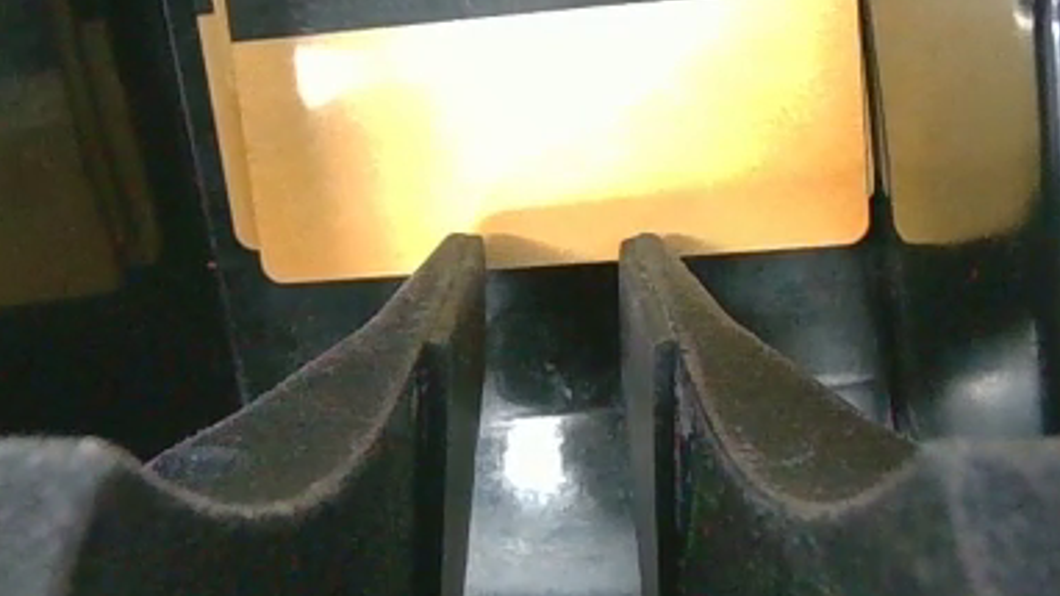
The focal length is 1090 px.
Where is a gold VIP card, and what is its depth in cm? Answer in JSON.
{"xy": [556, 42], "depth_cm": 14.5}
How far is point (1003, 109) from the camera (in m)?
0.087
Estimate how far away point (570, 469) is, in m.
0.162
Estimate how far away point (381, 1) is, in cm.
14.6
